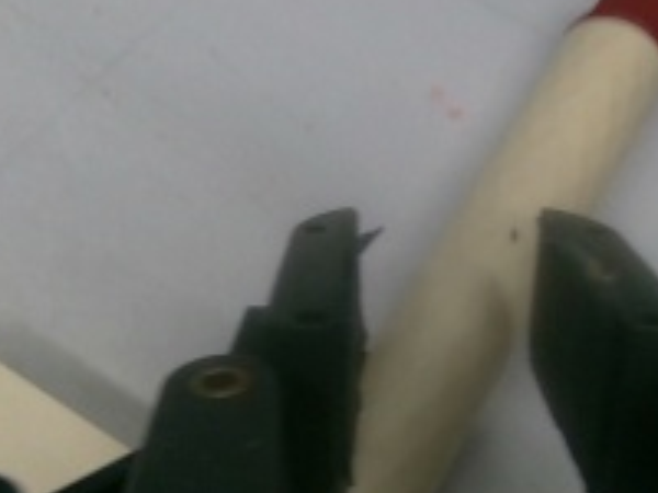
Prompt: 10 inches: is the spot at pixel column 268, row 67 farther than that from the camera? True or false?
Response: false

Prompt: 14 inches: is the spot at pixel column 159, row 80 farther than that from the camera? True or false?
Response: false

Prompt: 14 inches: is the spot at pixel column 152, row 77 farther than that from the camera? True or false?
Response: false

Prompt: 10 inches: is the spot at pixel column 27, row 100 farther than that from the camera? True or false?
Response: false

Prompt: 2 inches: is the spot at pixel column 564, row 340 farther than that from the camera? True or false?
Response: true

Prompt: 3 inches: is the spot at pixel column 166, row 4 farther than that from the camera? True or false?
Response: true

Prompt: I'm checking: the spot at pixel column 310, row 119 further than 8.6 inches from the camera? True or false?
Response: false

